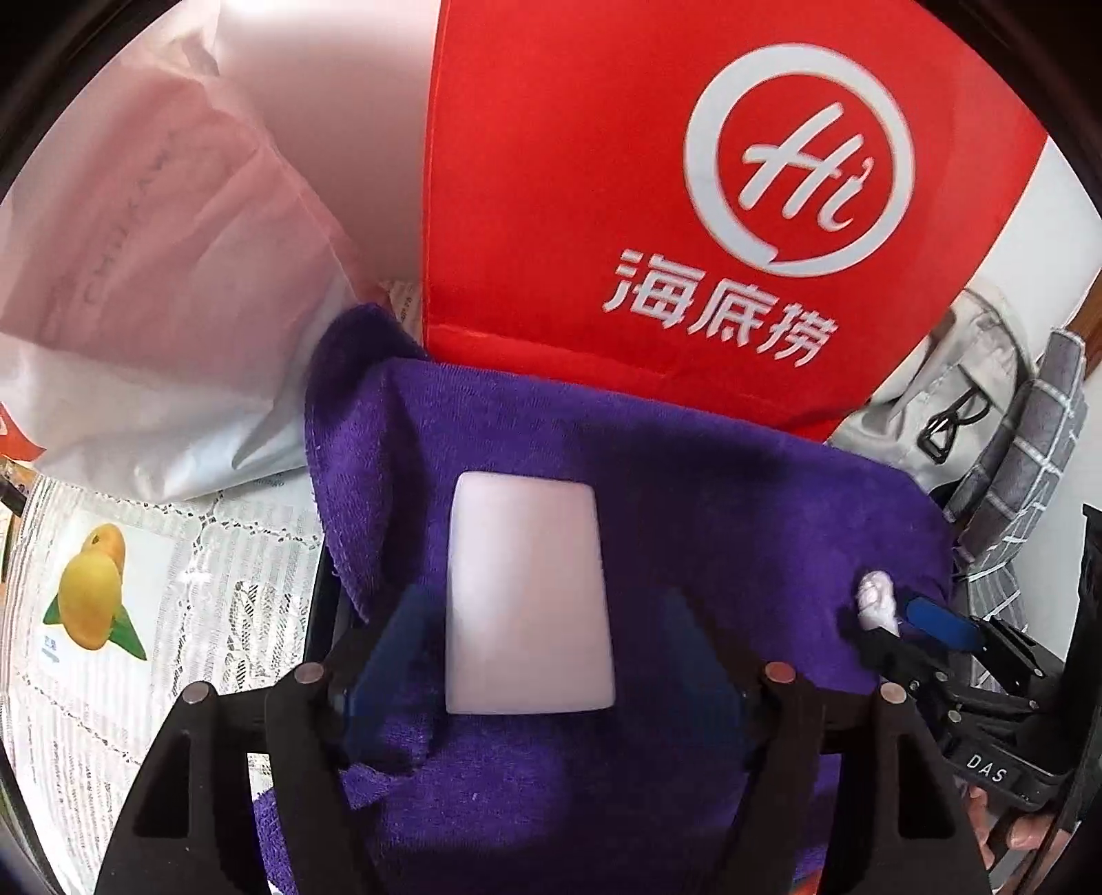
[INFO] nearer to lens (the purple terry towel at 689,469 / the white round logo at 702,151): white round logo
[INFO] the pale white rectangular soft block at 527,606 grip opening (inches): 2.0
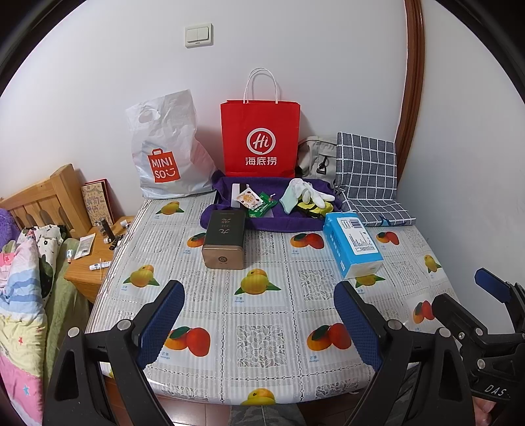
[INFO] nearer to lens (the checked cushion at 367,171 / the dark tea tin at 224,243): dark tea tin
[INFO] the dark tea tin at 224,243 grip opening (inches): 3.1
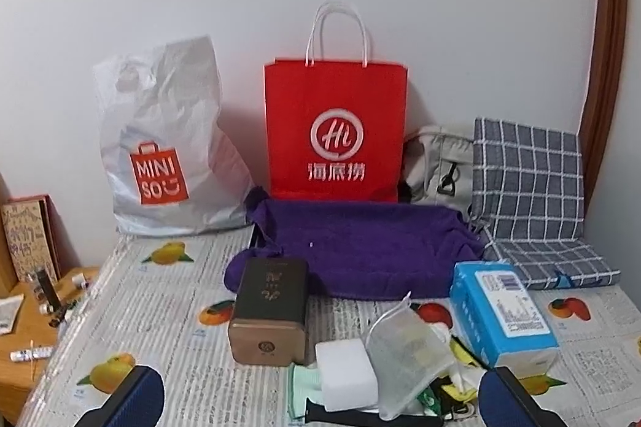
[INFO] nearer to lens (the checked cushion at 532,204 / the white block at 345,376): white block
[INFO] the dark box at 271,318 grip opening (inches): 3.1
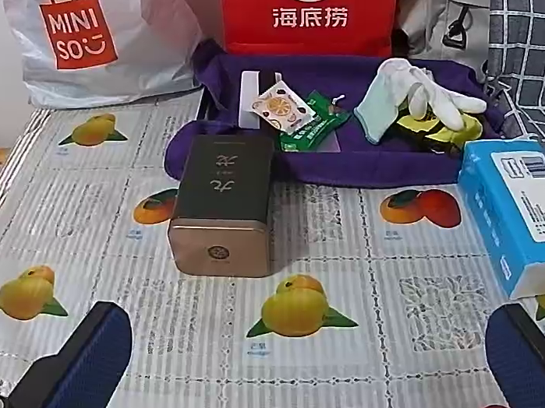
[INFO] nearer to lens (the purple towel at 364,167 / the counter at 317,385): counter
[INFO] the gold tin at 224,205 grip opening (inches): 3.0
